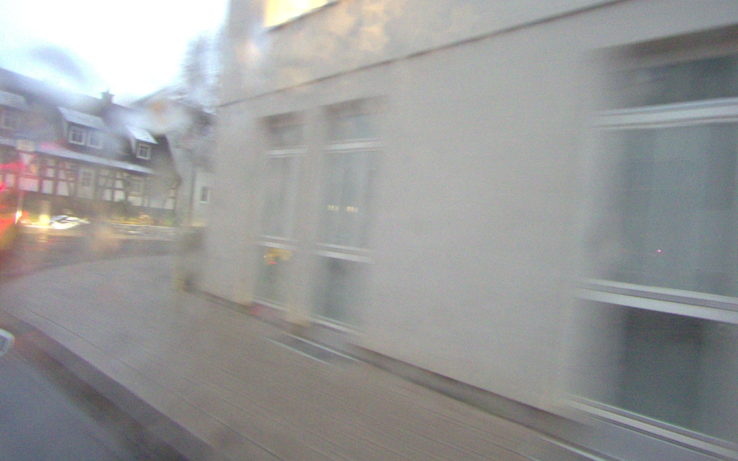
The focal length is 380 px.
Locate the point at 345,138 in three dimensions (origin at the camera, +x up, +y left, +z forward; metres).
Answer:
(1.26, 0.33, 4.88)

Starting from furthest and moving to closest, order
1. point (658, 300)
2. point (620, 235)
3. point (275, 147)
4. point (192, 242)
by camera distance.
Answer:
point (192, 242)
point (275, 147)
point (620, 235)
point (658, 300)

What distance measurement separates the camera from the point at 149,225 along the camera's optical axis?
26.4m

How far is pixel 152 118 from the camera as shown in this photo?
20.6ft

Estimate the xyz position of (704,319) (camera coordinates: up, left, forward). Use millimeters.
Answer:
(-510, -2239, 2546)

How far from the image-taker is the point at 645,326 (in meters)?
2.92

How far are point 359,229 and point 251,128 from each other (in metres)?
2.38

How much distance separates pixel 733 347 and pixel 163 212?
32779 millimetres

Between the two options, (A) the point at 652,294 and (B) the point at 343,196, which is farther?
(B) the point at 343,196

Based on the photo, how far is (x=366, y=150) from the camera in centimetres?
452

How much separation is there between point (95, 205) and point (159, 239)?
1198 centimetres

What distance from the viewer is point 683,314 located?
103 inches

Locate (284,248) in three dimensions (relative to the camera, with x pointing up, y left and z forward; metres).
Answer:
(-0.10, 1.21, 5.30)

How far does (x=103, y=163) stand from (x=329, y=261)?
91.1ft

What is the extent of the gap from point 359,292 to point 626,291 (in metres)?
2.39

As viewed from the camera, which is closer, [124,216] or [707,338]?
[707,338]

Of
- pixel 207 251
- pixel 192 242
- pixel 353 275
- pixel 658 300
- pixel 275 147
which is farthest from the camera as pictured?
pixel 192 242

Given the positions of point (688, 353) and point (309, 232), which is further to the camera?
point (309, 232)

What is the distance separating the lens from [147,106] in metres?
6.21

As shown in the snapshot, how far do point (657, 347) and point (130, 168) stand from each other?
31.6 m

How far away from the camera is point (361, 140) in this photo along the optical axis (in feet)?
15.2

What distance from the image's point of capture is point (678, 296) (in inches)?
104

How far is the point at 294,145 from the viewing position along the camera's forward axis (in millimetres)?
5332
